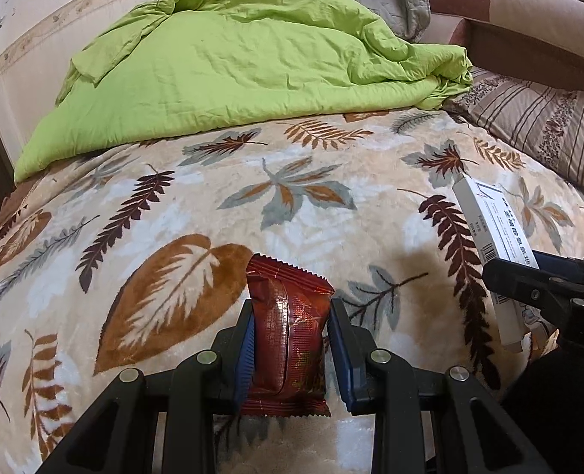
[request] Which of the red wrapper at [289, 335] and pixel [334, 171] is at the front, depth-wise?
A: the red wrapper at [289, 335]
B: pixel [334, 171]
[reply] A
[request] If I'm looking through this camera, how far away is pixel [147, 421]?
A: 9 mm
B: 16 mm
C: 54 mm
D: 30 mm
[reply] C
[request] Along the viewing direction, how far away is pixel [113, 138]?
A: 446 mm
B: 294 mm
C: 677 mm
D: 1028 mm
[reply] A
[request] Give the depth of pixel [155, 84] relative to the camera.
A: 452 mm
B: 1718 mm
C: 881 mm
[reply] A
